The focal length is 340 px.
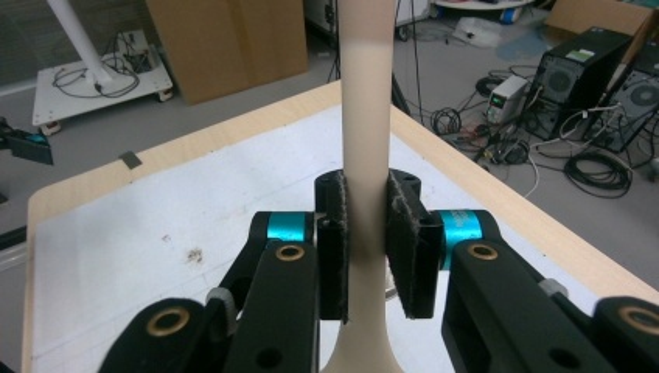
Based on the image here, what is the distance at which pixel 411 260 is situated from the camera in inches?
3.07

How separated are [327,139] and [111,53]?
7.362 ft

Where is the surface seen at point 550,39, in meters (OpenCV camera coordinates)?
(1.470, -0.971, 2.223)

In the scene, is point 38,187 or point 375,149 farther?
point 38,187

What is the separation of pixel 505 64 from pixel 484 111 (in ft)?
1.864

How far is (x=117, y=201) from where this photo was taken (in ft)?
1.542

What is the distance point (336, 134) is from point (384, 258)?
452 mm

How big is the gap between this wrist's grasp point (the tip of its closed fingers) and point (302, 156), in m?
0.411

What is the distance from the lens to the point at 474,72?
6.502 ft

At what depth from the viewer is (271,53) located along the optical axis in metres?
1.935

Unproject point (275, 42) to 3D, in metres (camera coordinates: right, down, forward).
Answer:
(-0.302, -0.811, 1.910)

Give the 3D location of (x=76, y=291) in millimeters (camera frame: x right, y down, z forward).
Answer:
(-282, 118, 374)

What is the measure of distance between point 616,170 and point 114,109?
2.467 metres

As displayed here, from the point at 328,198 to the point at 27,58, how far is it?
284.0 cm

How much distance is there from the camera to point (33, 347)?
33.4 cm

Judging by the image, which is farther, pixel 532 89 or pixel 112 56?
pixel 112 56

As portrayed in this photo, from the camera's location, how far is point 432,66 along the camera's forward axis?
6.752ft

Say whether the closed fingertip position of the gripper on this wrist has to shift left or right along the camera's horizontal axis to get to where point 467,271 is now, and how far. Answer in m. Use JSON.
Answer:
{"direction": "right", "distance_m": 0.017}

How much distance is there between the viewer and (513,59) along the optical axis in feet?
6.774

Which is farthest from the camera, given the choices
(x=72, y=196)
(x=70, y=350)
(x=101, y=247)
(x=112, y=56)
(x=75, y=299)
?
(x=112, y=56)

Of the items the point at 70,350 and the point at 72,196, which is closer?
the point at 70,350

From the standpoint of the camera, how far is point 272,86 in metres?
2.014

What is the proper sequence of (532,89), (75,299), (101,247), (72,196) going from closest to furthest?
(75,299)
(101,247)
(72,196)
(532,89)

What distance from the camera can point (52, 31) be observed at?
206.2cm

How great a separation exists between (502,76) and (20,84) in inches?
116.32

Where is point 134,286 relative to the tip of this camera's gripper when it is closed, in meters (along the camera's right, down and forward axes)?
(-0.226, 0.106, 0.263)

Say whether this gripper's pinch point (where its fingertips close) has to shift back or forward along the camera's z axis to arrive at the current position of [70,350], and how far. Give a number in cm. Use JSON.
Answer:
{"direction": "forward", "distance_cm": 21.7}
